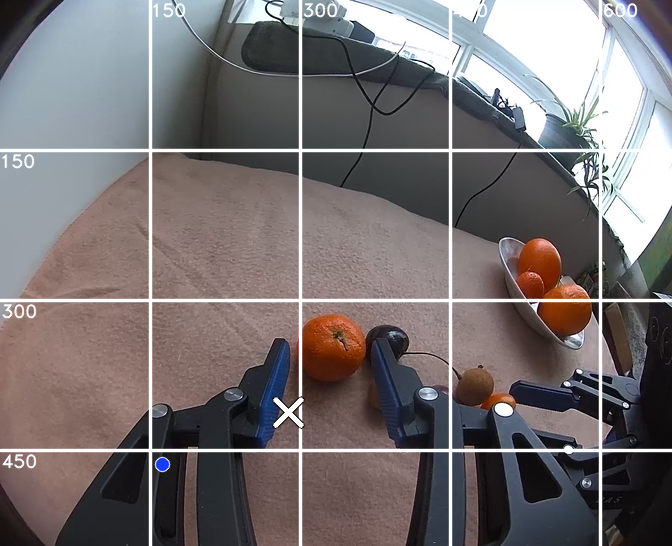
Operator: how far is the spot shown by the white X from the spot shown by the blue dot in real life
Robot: Roughly 0.080 meters.
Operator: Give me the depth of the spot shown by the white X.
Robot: 0.117 meters from the camera.
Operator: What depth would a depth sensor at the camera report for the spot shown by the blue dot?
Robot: 0.043 meters.
